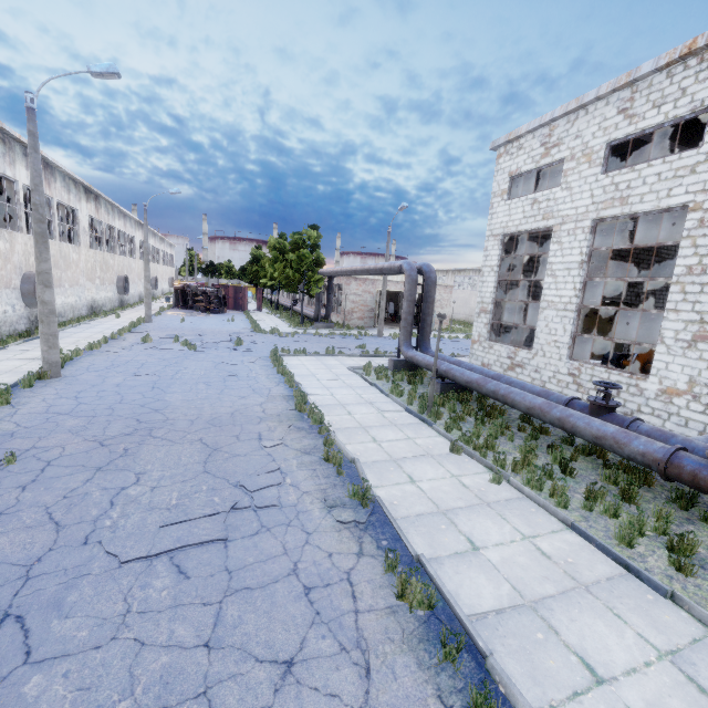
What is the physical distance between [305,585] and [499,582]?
8.72ft

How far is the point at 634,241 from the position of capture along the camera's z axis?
21.1m

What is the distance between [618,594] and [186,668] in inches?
216

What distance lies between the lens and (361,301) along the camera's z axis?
35.9m

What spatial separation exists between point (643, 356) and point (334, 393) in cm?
1259

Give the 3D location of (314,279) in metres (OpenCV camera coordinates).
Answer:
(-3.50, -6.65, 31.55)

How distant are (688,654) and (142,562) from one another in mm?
6782

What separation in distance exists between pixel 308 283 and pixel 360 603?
29.0 meters

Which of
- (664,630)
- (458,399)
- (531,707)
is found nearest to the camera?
(531,707)

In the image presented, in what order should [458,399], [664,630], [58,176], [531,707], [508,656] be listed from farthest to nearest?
[58,176]
[458,399]
[664,630]
[508,656]
[531,707]

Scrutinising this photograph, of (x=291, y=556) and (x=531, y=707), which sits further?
(x=291, y=556)

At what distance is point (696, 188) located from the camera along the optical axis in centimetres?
989

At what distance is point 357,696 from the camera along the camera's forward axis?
3.42 m

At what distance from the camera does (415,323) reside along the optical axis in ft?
144

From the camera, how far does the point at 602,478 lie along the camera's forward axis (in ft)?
26.8

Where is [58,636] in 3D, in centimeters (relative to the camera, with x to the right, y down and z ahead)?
(-314, 300, 376)

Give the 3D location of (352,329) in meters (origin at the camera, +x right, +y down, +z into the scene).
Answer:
(-0.16, -2.40, 34.06)

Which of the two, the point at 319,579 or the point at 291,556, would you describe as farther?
the point at 291,556

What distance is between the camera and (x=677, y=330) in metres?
10.3

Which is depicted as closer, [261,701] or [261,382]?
[261,701]

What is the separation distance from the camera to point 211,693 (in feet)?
11.0

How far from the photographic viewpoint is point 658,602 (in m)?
4.79

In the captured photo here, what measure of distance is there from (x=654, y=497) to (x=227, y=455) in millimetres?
9236
